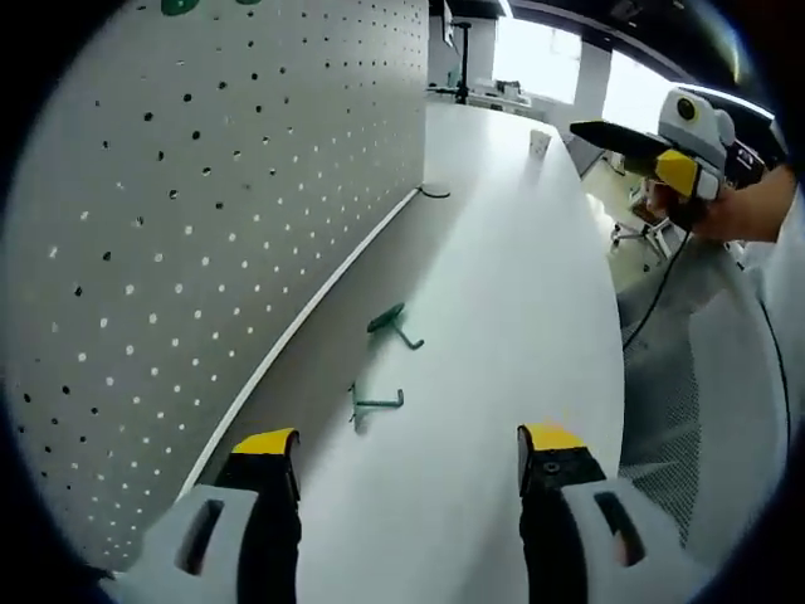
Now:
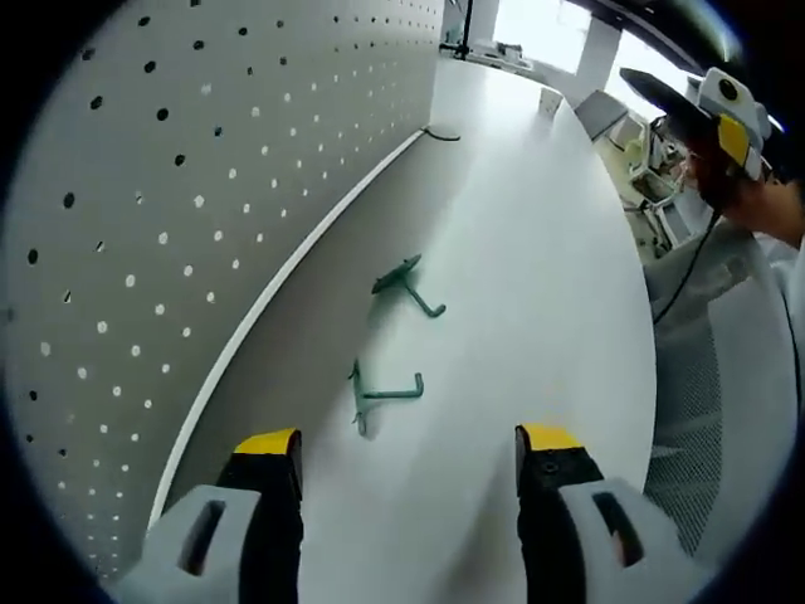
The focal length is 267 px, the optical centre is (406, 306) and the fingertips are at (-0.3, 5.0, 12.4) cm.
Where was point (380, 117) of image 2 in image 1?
[374, 180]
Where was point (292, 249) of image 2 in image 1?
[294, 314]
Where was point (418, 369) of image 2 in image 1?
[400, 386]
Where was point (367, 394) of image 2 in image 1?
[361, 402]
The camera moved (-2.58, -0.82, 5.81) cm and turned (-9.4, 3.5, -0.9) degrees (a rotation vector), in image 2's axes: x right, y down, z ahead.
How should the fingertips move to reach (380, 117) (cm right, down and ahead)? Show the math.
Same point in image 1: (374, 180)
Lens distortion: too large to triangulate
Depth ≈ 22.0 cm
Right of the camera ≈ -2.6 cm
Down from the camera ≈ -19.2 cm
Offset = (right, down, depth) - fingertips = (-2.6, -19.2, 22.0) - (-0.3, 5.0, 12.4) = (-2.3, -24.2, 9.6) cm
Between the fingers? no
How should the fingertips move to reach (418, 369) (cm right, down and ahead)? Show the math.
Same point in image 1: (400, 386)
Lens distortion: small
With the camera's turn undone = (400, 386) rotated by (9.4, -3.5, 0.9) degrees = (383, 340)
Disparity in x = 383 - 418 = -35 px
Pixels from centre = 383 - 406 = -23 px
Depth = (focal length × move right - pixels from centre × move ahead) / disparity = (267 × (-2.58) - (-23) × 5.81) / (-35) = (-688.86 - (-133.63)) / (-35) = -555.23 / (-35) = 15.9 cm
Right of the camera = (x - centre x) × depth / focal length = (418 - 406) × 15.9 / 267 = 0.7 cm
Down from the camera = (y - centre y) × depth / focal length = (369 - 306) × 15.9 / 267 = 3.8 cm
Offset = (right, down, depth) - fingertips = (0.7, 3.8, 15.9) - (-0.3, 5.0, 12.4) = (1.0, -1.2, 3.5) cm
Between the fingers? no
